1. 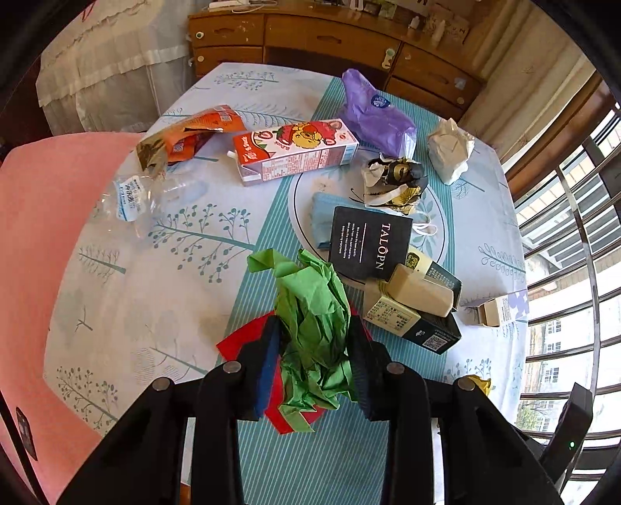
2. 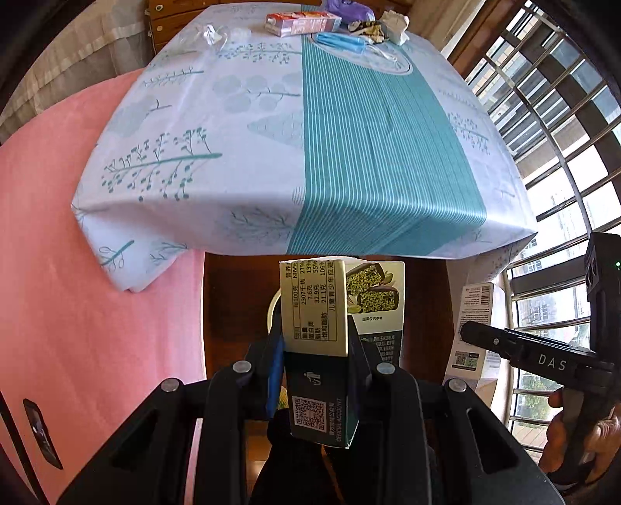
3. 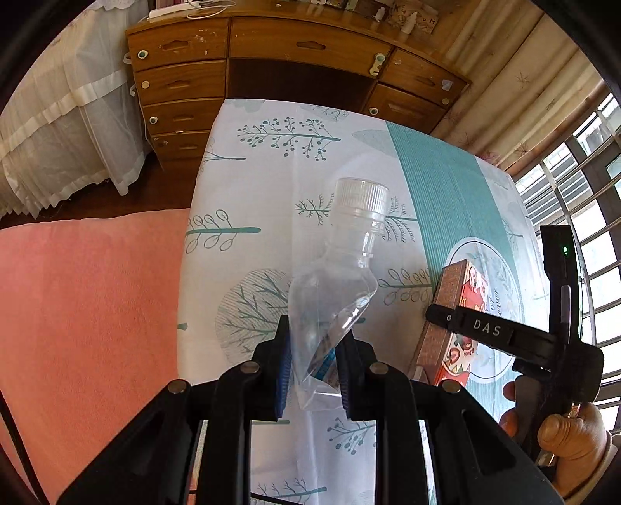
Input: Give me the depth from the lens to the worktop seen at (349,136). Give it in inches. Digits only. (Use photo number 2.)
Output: 8.6
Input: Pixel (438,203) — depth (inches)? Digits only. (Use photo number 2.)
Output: 8.6
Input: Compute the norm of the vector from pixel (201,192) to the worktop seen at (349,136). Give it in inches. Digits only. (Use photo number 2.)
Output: 6.1
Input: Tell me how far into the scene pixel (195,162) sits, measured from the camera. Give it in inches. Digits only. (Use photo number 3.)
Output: 35.5
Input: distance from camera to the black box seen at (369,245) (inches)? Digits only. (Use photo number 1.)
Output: 8.3
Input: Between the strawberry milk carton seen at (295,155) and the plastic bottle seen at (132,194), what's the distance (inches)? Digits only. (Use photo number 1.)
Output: 7.1
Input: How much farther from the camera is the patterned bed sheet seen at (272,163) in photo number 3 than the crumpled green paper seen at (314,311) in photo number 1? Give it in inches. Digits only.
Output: 5.6
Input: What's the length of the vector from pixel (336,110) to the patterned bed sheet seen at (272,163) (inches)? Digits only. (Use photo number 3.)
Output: 6.2
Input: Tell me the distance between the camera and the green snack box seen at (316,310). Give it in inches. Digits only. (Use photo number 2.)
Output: 3.8
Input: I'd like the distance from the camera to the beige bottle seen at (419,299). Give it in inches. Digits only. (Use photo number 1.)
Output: 6.9
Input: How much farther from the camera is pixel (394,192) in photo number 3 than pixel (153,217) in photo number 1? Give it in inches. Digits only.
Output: 2.0
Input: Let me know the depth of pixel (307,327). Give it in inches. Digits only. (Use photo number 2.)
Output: 3.9
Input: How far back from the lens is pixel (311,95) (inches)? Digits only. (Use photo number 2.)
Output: 8.9
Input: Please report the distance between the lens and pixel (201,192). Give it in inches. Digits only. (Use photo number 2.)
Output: 6.9
